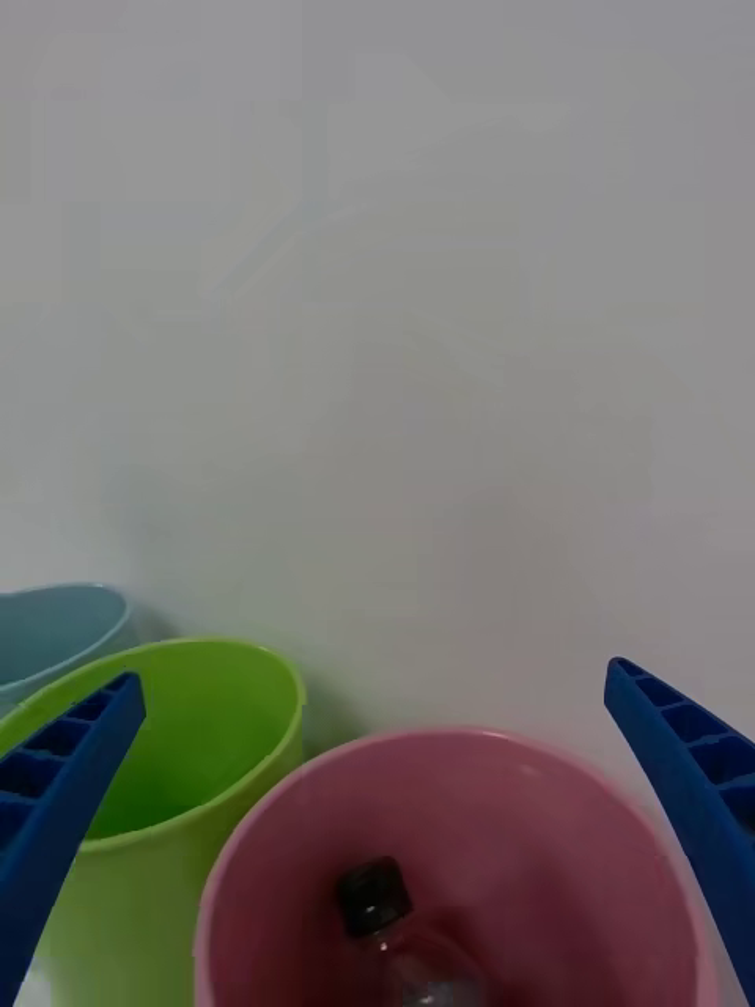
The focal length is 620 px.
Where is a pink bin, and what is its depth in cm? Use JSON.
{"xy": [283, 820], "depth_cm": 26.0}
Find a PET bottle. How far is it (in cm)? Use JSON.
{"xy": [378, 903], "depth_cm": 27.6}
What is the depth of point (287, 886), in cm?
26.1
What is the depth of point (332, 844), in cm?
27.9
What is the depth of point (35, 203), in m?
0.422
